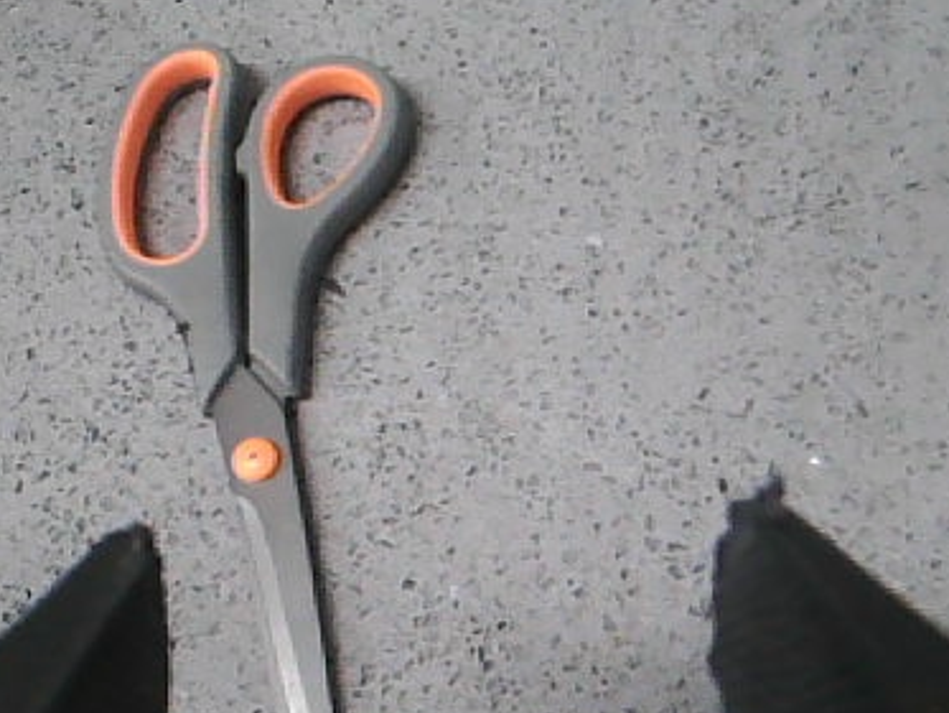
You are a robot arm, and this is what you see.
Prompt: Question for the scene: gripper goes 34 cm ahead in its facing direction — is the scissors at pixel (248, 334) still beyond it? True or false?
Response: false

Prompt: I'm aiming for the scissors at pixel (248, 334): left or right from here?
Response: left

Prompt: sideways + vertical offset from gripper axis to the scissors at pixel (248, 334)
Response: left by 4.4 cm / down by 4.3 cm

